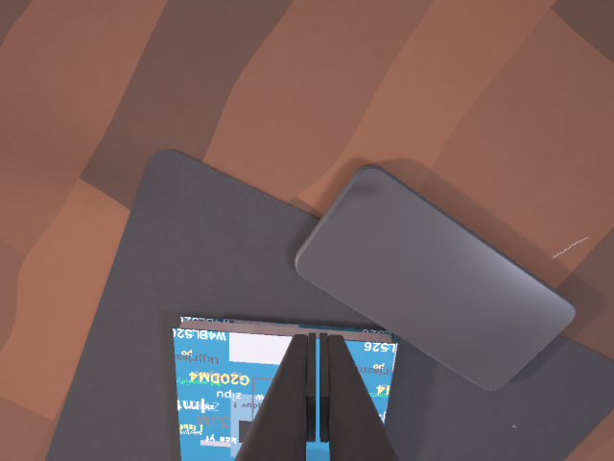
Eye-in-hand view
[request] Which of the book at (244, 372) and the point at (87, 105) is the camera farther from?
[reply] My answer is the book at (244, 372).
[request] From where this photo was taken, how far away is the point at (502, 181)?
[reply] Depth: 18.9 centimeters.
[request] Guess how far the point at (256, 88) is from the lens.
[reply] That's 17.7 centimeters.
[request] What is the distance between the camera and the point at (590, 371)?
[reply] The depth is 22.3 centimeters.
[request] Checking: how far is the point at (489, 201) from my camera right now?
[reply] Roughly 19.2 centimeters from the viewpoint.
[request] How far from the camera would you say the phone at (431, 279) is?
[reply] Around 19.7 centimeters.
